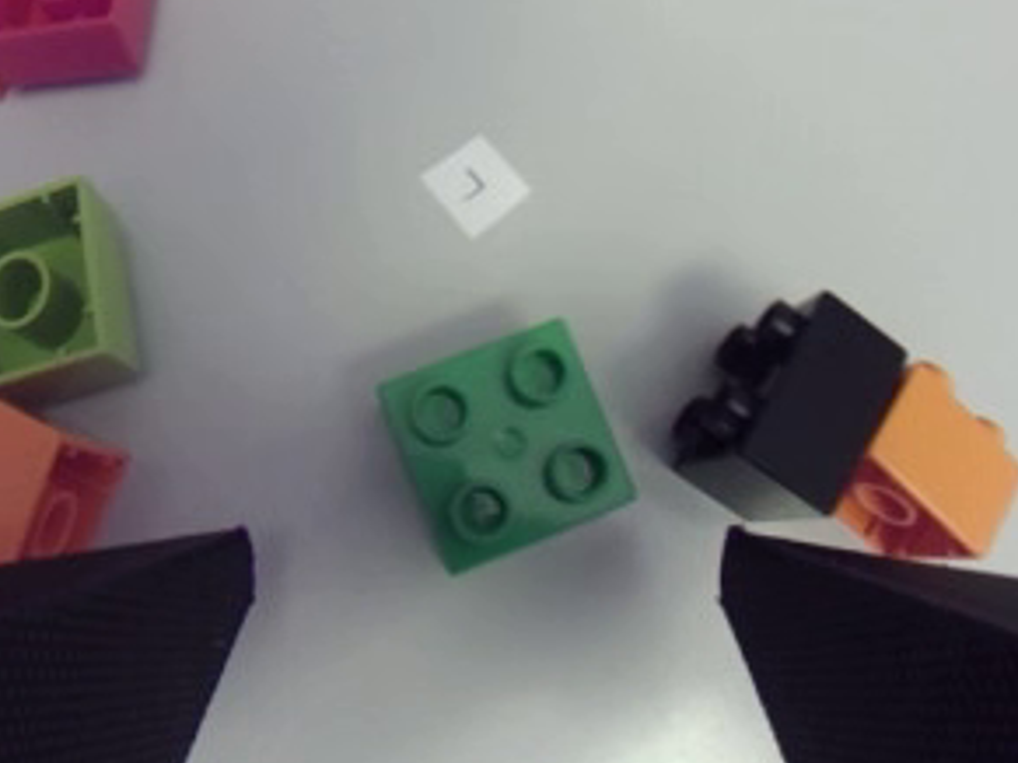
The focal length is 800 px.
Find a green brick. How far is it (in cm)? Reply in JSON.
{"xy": [512, 449], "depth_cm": 11.9}
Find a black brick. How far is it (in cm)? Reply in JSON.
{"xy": [785, 400], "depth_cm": 11.4}
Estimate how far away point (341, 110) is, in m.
0.150
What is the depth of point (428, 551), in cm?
13.4
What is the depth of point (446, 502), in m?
0.116
